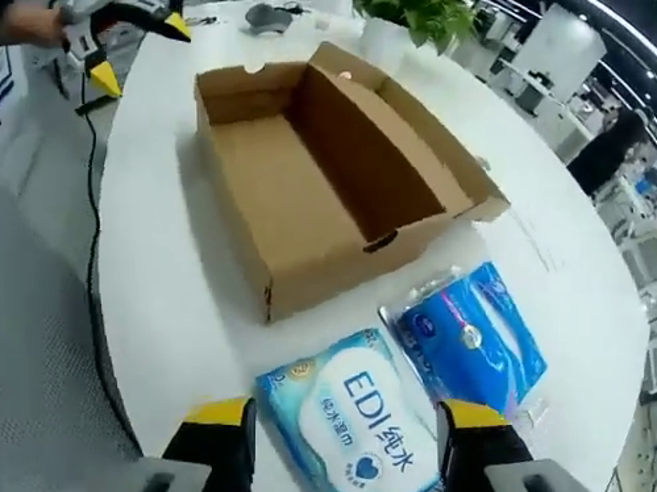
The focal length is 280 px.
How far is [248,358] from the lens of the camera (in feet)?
0.67

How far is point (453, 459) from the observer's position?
6.5 centimetres

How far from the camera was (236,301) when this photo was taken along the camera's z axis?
22.7 centimetres

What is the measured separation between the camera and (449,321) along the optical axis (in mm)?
197

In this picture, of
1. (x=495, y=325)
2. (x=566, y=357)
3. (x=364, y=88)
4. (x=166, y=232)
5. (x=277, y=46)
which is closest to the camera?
(x=495, y=325)

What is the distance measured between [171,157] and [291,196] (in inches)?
6.78

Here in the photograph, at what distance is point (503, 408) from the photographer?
6.38 inches

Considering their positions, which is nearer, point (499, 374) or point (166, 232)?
point (499, 374)

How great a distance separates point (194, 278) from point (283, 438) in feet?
0.52

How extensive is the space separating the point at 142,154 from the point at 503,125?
855 millimetres

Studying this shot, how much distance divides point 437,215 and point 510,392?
0.536 ft

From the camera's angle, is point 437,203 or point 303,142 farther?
point 303,142

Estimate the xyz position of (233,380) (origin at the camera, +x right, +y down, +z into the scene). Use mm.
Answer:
(-76, 104, 191)

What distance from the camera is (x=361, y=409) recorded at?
14.6cm

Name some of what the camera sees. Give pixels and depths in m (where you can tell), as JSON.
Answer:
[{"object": "shoe box", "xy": [319, 180], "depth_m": 0.322}, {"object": "light blue wipes pack", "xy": [350, 443], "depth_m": 0.133}, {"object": "black cable", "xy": [95, 221]}, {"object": "darker blue pack", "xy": [477, 338], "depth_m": 0.186}]

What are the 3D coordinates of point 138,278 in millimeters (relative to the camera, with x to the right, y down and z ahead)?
(-179, 25, 216)

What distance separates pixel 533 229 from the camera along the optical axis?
1.291 ft

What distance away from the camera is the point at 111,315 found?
0.19 metres
